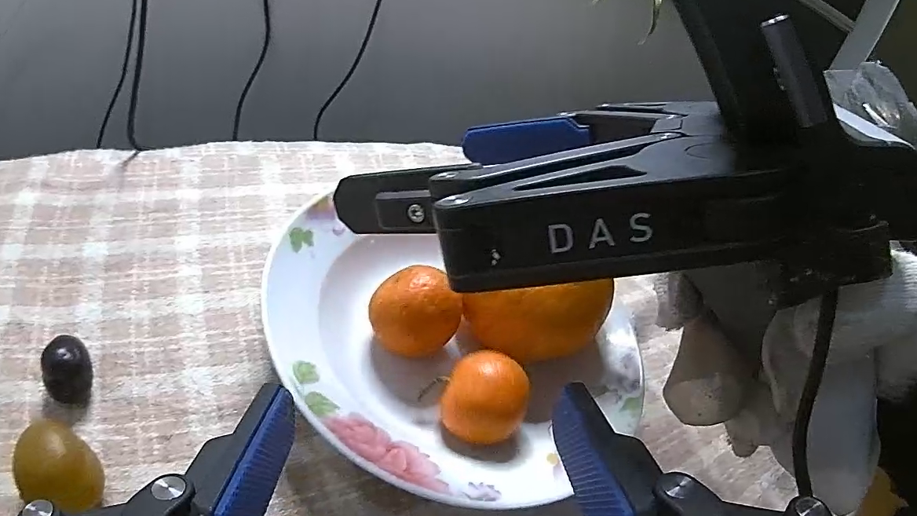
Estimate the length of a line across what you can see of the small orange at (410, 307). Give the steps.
True span ≈ 3.6 cm
Edges: (389, 276), (440, 348)
Span in the image = √((440 − 389)² + (348 − 276)²) = 88 px
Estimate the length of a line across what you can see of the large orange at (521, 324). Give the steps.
True span ≈ 6.0 cm
Edges: (472, 330), (605, 316)
Span in the image = √((605 − 472)² + (330 − 316)²) = 134 px
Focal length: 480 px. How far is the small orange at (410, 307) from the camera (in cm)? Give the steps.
Distance = focal length × true span ÷ span in the image = 480 × 3.6 ÷ 88 = 19.6 cm
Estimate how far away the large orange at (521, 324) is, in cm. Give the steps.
Distance = focal length × true span ÷ span in the image = 480 × 6.0 ÷ 134 = 21.5 cm
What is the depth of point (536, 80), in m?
0.511
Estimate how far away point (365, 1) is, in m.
0.377
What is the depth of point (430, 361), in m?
0.215
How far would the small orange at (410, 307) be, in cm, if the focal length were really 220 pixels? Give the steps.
Distance = focal length × true span ÷ span in the image = 220 × 3.6 ÷ 88 = 9.0 cm
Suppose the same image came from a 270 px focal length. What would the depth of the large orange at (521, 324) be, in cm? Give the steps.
Distance = focal length × true span ÷ span in the image = 270 × 6.0 ÷ 134 = 12.1 cm
